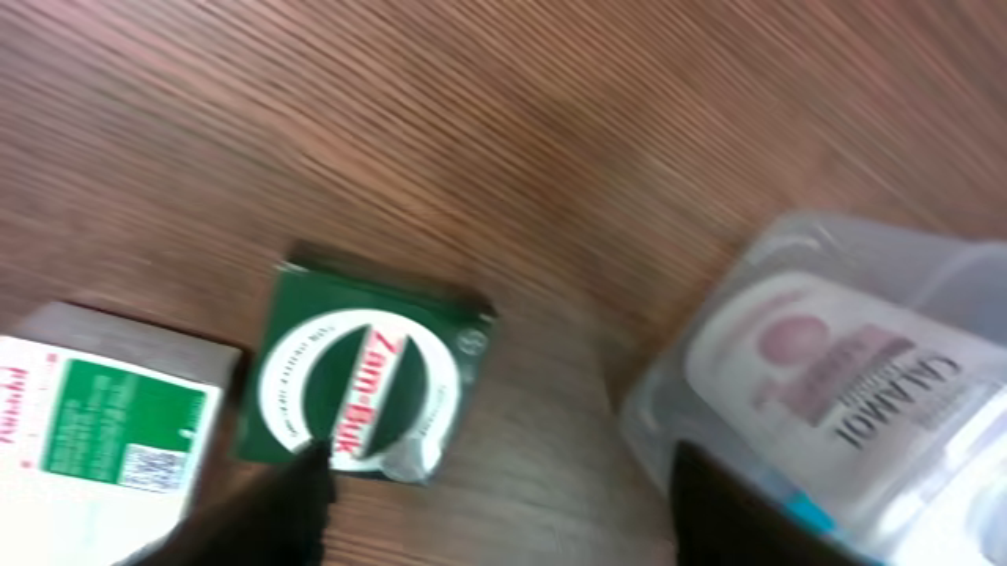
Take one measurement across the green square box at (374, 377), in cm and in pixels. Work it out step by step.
True size ≈ 6.0 cm
Edge pixels: (263, 347), (463, 401)
Apparent size = √((463 - 263)² + (401 - 347)²) = 207 px
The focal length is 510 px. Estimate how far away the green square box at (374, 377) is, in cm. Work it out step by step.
Distance = focal length · true size / apparent size = 510 · 6.0 / 207 = 14.8 cm
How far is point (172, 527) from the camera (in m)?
0.149
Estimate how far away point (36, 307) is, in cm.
14.3
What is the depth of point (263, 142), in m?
0.142
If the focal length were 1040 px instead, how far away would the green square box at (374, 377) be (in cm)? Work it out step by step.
Distance = focal length · true size / apparent size = 1040 · 6.0 / 207 = 30.1 cm
